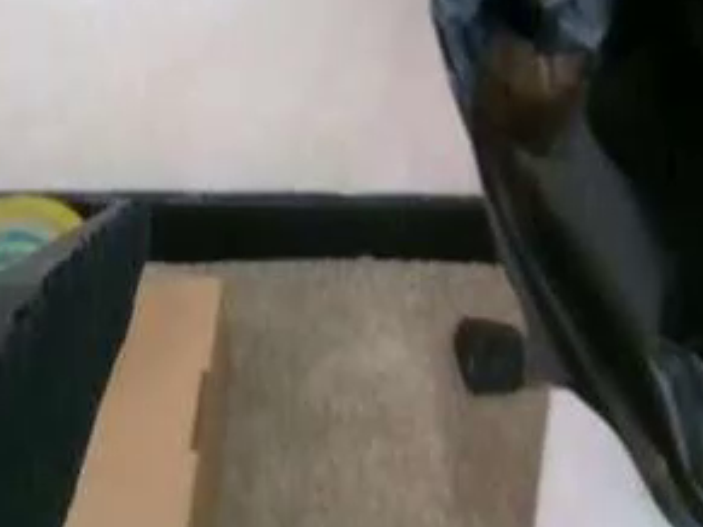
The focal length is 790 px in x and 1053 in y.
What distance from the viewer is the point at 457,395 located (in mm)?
588

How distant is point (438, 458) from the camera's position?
55.5 centimetres

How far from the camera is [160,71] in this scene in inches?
22.88

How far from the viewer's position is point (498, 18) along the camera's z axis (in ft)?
1.177

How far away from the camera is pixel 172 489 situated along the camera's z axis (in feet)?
1.539

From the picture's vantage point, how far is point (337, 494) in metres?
0.537

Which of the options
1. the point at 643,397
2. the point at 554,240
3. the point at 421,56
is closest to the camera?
the point at 643,397

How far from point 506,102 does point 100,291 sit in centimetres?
25.1

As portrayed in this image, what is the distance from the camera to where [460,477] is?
54.7cm

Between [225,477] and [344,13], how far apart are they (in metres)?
0.257

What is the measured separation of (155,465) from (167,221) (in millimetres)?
202

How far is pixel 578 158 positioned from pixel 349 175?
0.356 meters

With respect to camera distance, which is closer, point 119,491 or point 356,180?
point 119,491

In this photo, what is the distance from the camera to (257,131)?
0.607 metres

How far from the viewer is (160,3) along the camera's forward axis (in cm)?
55.3

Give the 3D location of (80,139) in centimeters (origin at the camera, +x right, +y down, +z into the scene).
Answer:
(-20.7, -7.2, 61.0)

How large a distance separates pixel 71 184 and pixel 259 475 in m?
0.239

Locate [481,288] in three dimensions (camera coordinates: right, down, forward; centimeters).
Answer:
(10.9, 1.6, 64.8)

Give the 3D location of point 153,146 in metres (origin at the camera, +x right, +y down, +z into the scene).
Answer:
(-0.153, -0.069, 0.614)

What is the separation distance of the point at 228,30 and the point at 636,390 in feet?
1.311

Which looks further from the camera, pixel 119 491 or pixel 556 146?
pixel 119 491

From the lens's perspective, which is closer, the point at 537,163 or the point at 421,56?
the point at 537,163

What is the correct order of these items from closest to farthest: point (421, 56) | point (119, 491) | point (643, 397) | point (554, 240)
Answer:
point (643, 397) → point (554, 240) → point (119, 491) → point (421, 56)
